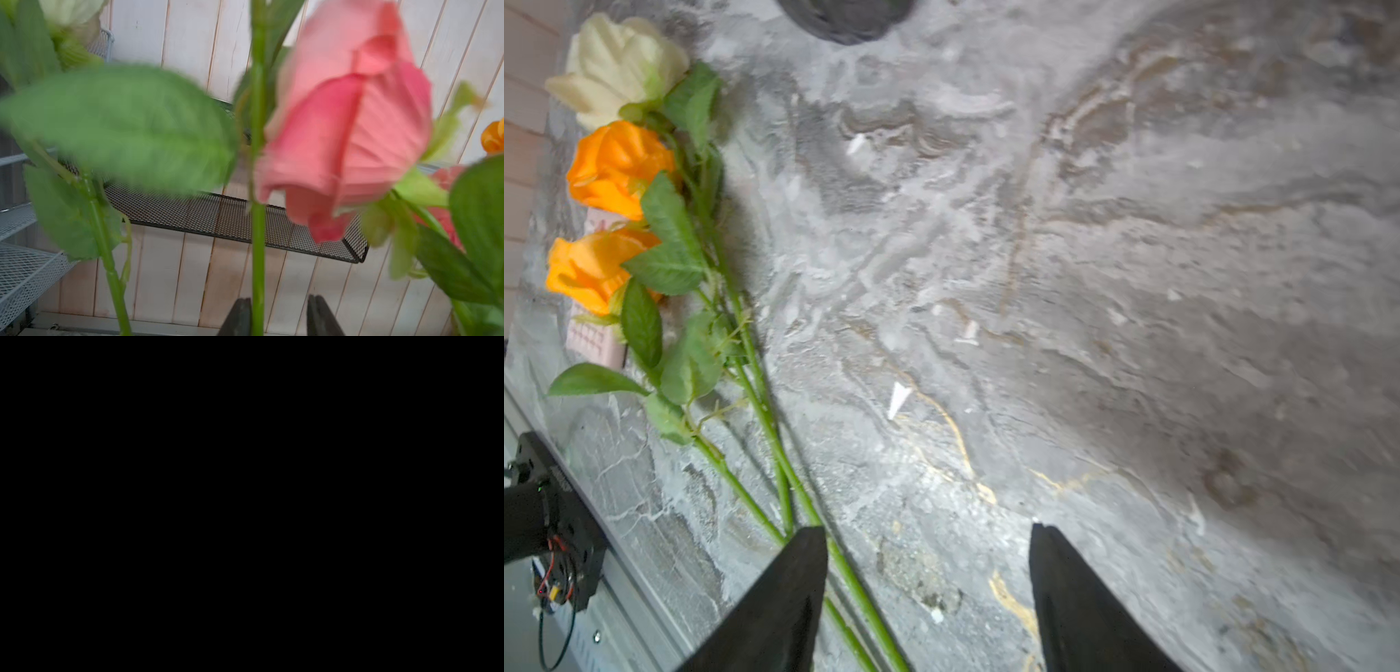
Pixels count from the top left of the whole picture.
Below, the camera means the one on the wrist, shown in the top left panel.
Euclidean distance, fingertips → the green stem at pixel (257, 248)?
Close to 3.0 cm.
